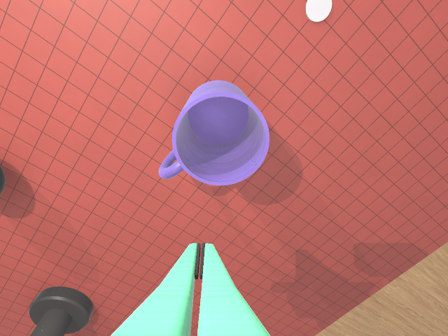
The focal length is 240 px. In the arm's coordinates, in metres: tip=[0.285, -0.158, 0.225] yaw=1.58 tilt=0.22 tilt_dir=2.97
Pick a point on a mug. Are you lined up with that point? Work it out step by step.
Mug: at (218, 137)
Where the gripper would land: (207, 135)
Error right in the image: about 0.012 m
Error up in the image: about -0.001 m
Image right, in the arm's axes = (cos(yaw), sin(yaw)) = (cos(1.58), sin(1.58)) = (-0.009, 1.000)
Image up, in the arm's axes = (-sin(yaw), cos(yaw)) = (-1.000, -0.009)
Move = error right * image right + error up * image up = 0.012 * (-0.009, 1.000) + (-0.001) * (-1.000, -0.009) = (0.001, 0.012) m
Target = tip + move = (0.285, -0.158) + (0.001, 0.012) = (0.286, -0.146) m
Length of the move = sqrt(0.001^2 + 0.012^2) = 0.012 m
Lined up (within 0.02 m)? 0.012 < 0.02, so yes
